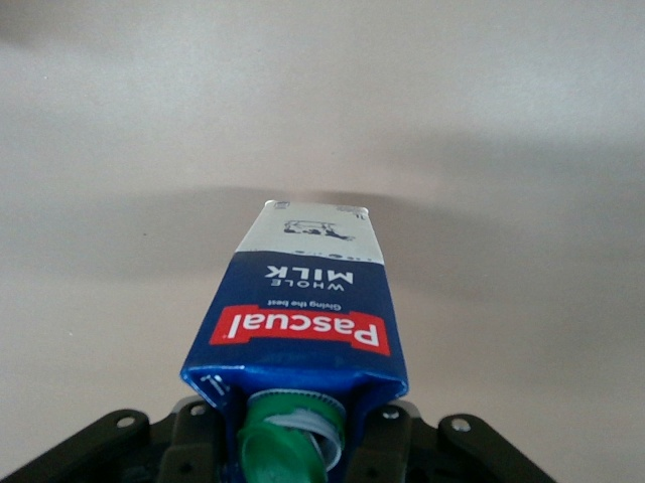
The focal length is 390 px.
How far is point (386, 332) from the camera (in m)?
0.135
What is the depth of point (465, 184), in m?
0.378
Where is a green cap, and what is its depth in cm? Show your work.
Position in the image: (287, 438)
Edge pixels: (237, 436), (344, 436)
Size in pixels = 344 − 237 = 107 px
True size ≈ 3.2 cm
Depth = focal length × true size / size in pixels = 390 × 3.2 / 107 = 11.7 cm
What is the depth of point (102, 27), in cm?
33.2
